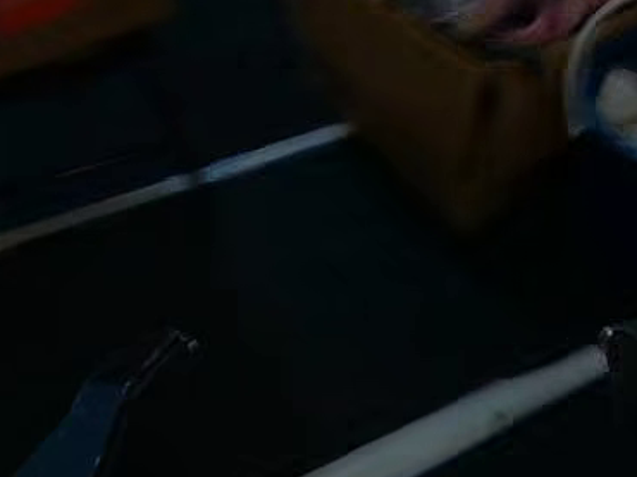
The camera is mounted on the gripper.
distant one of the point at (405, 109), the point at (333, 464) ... point at (405, 109)
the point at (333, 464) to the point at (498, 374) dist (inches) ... 10.0
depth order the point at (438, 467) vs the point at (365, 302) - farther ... point at (365, 302)
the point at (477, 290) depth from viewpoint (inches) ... 40.8
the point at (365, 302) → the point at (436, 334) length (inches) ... 4.6
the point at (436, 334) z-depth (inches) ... 39.1
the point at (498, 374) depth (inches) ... 37.0
